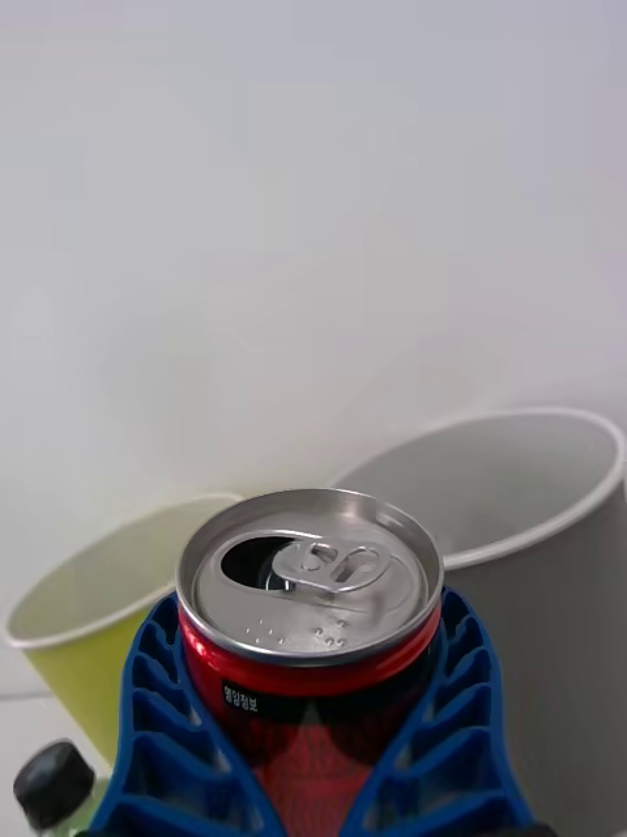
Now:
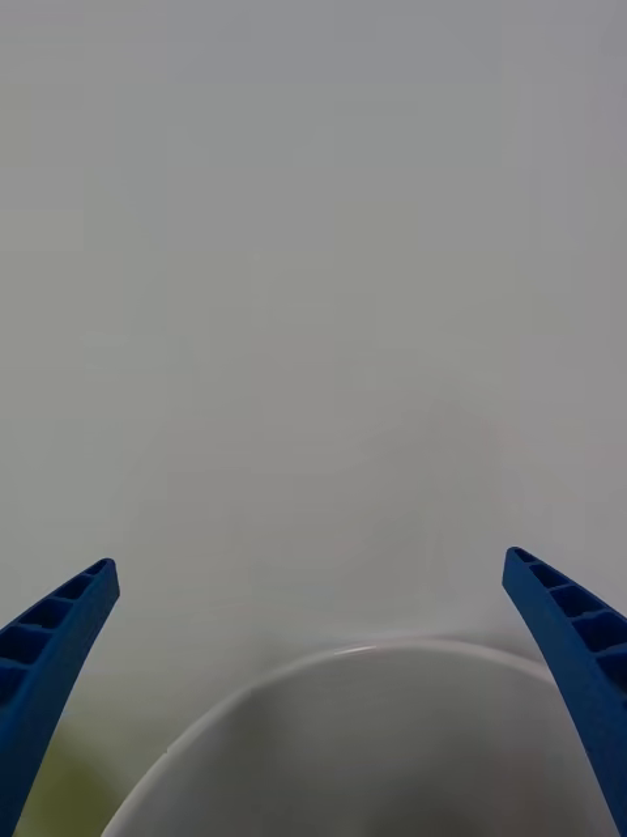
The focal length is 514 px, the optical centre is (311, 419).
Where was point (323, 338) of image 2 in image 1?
[386, 240]
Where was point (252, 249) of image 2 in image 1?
[347, 203]
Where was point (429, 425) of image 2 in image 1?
[445, 274]
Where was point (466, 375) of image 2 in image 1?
[460, 245]
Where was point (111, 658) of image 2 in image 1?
[289, 449]
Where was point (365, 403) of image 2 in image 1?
[411, 269]
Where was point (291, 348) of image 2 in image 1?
[371, 248]
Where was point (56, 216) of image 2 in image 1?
[249, 205]
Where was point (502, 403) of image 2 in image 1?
[480, 256]
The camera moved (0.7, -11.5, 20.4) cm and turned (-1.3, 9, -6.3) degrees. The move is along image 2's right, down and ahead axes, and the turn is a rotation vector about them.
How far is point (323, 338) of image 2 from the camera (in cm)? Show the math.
In image 1: (386, 240)
Lens distortion: small
Corrected for the turn = (386, 240) rotated by (1.3, -9, 6.3) degrees = (325, 234)
Disparity in y = 234 - 338 = -104 px
Pixels from centre = 234 - 419 = -185 px
Depth = (focal length * move down - pixels from centre * move ahead) / disparity = (514 * (-11.5) - (-185) * 20.4) / (-104) = (-5911 - (-3774)) / (-104) = -2137 / (-104) = 20.5 cm
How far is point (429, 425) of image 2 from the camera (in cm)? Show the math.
In image 1: (445, 274)
Lens distortion: small
Corrected for the turn = (445, 274) rotated by (1.3, -9, 6.3) degrees = (377, 277)
Disparity in y = 277 - 425 = -148 px
Pixels from centre = 277 - 419 = -142 px
Depth = (focal length * move down - pixels from centre * move ahead) / disparity = (514 * (-11.5) - (-142) * 20.4) / (-148) = (-5911 - (-2896.8)) / (-148) = -3014.2 / (-148) = 20.4 cm
